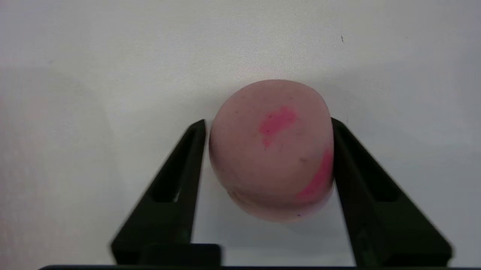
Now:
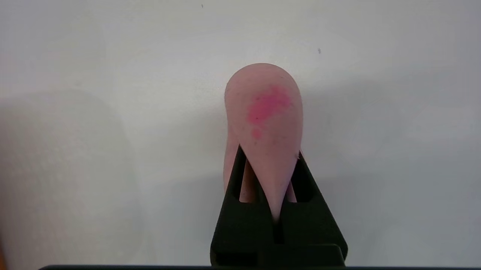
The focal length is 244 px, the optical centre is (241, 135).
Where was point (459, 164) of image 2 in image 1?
[465, 169]
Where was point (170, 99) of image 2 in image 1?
[155, 85]
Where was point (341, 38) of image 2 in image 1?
[351, 25]
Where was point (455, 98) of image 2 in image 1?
[468, 99]
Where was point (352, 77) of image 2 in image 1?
[360, 71]
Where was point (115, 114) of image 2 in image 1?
[90, 100]
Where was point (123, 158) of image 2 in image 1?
[98, 150]
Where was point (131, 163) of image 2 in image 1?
[108, 156]
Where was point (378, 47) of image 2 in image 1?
[391, 38]
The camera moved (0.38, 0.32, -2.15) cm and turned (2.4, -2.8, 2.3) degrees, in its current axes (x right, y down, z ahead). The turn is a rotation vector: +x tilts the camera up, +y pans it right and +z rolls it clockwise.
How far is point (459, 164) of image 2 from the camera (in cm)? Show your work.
Same point in image 1: (465, 169)
Lens distortion: small
Without the rotation = (465, 169) rotated by (-2.4, 2.8, -2.3) degrees = (491, 172)
Shift in x = 491 − 459 = 32 px
Pixels from centre = 491 − 241 = 250 px
Depth = (focal length × move right − pixels from centre × move ahead) ÷ shift = (244 × 0.38 − 250 × (-2.15)) ÷ 32 = (92.72 − (-537.5)) ÷ 32 = 630.22 ÷ 32 = 19.7 cm
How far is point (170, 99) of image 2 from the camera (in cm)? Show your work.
Same point in image 1: (155, 85)
Lens distortion: small
Without the rotation = (155, 85) rotated by (-2.4, 2.8, -2.3) degrees = (167, 99)
Shift in x = 167 − 170 = -3 px, too small to triangulate
Depth by eye ≈ 20.4 cm
